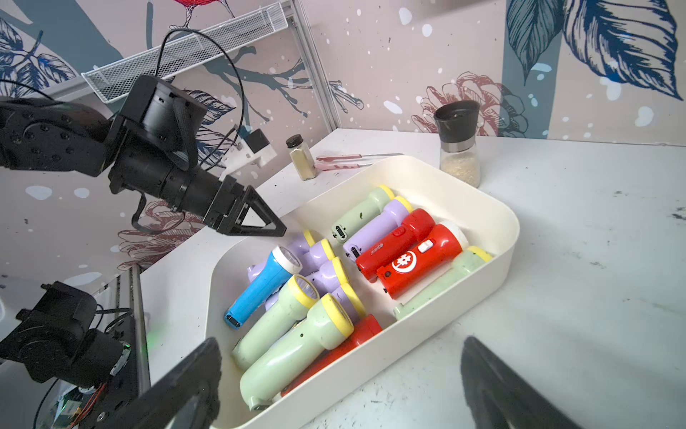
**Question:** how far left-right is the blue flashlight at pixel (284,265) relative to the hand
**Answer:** 0.078m to the left

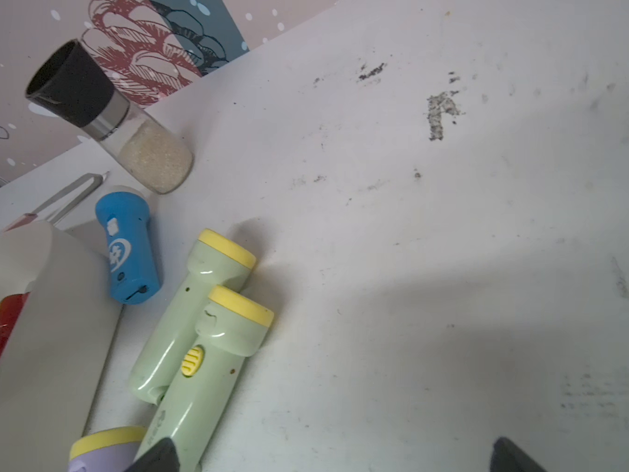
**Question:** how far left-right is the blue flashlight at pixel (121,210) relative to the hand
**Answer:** 0.215m to the left

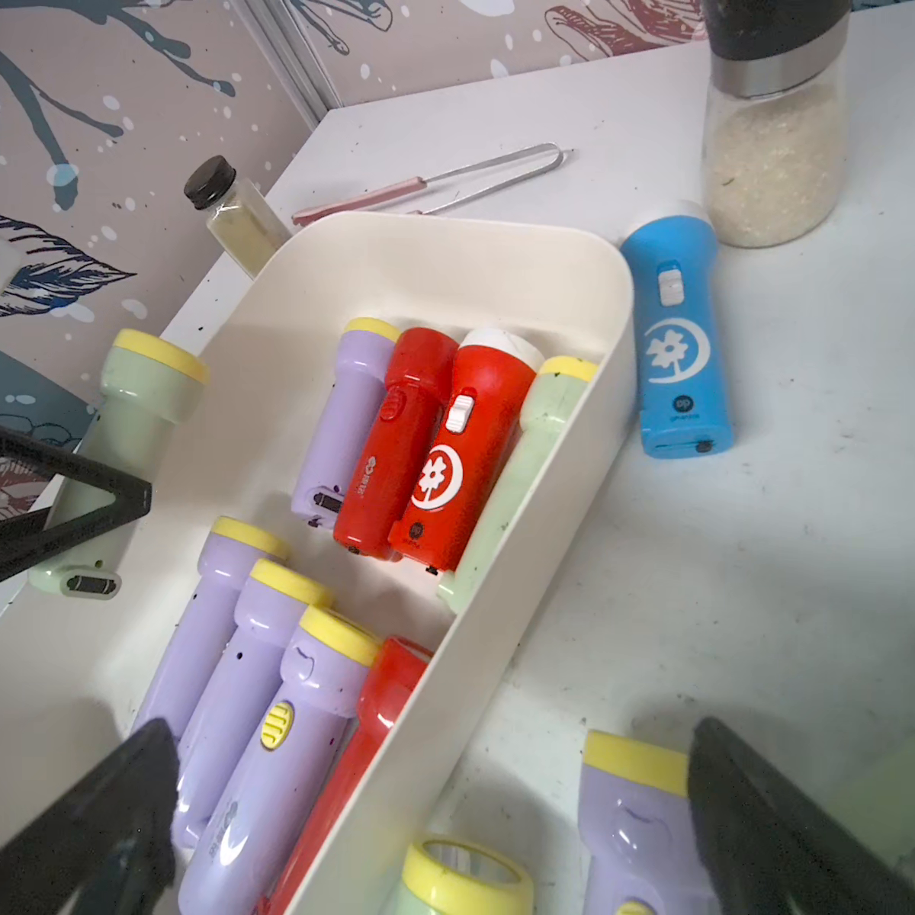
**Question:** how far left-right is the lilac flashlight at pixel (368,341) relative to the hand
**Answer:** 0.041m to the left

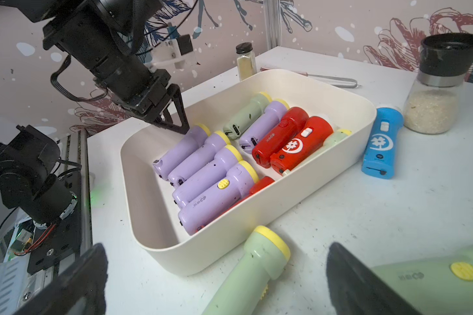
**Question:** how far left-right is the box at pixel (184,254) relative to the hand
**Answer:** 0.035m to the left

